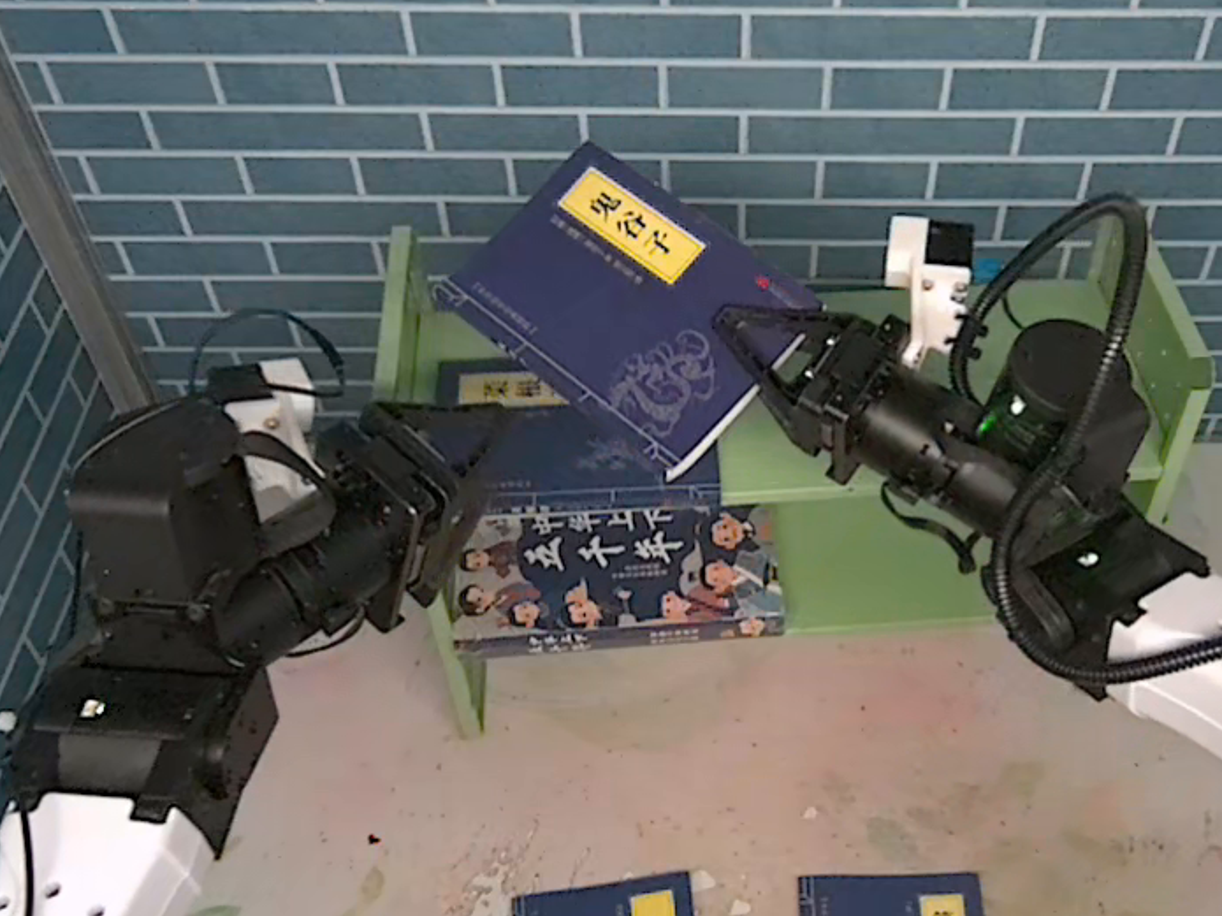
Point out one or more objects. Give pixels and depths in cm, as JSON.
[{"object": "green two-tier shelf", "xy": [468, 690], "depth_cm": 97.9}]
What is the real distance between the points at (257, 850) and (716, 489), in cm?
46.2
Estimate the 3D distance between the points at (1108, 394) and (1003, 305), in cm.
17.9
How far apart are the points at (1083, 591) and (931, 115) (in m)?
0.55
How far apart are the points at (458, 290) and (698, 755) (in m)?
0.44
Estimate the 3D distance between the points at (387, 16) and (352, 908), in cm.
65.7
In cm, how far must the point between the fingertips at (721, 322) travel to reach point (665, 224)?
7.4
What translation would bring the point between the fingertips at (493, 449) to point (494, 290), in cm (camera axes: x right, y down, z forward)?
-0.7, -9.4, 4.3
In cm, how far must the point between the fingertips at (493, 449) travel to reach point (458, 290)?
10.8
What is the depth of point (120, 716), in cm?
50.1
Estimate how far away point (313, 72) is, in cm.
99.2
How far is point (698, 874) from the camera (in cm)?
96.0
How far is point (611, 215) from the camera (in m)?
0.75
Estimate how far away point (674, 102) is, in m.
1.02
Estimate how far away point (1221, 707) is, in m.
0.56
